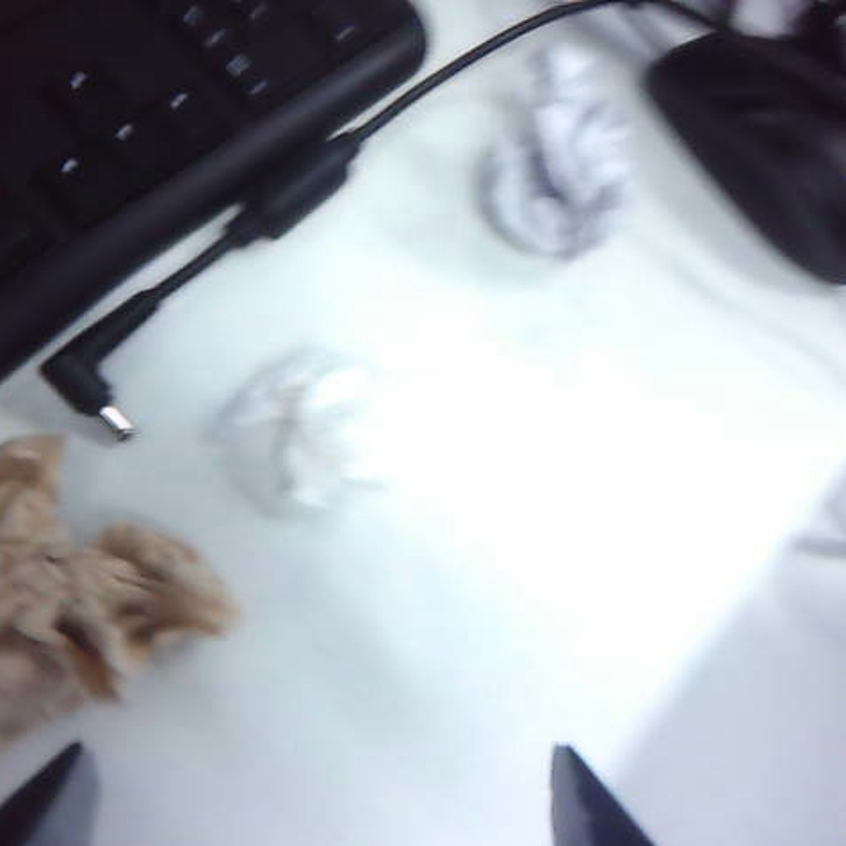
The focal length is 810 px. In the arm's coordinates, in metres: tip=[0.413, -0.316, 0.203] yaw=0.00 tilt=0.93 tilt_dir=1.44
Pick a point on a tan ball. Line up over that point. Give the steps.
Tan ball: pixel (16, 597)
Where the gripper would land: (268, 769)
Offset right in the picture ≈ -0.054 m
Offset up in the picture ≈ 0.029 m
Picture right, in the arm's axes = (cos(yaw), sin(yaw)) = (cos(0.00), sin(0.00)) = (1.000, 0.000)
Picture up, in the arm's axes = (-sin(yaw), cos(yaw)) = (0.000, 1.000)
Move = offset right * picture right + offset up * picture up = -0.054 * (1.000, 0.000) + 0.029 * (0.000, 1.000) = (-0.054, 0.029) m
Target = tip + move = (0.413, -0.316) + (-0.054, 0.029) = (0.359, -0.287) m
Length of the move = sqrt((-0.054)^2 + 0.029^2) = 0.061 m
Lined up before moving (within 0.02 m)? 0.061 >= 0.02, so no
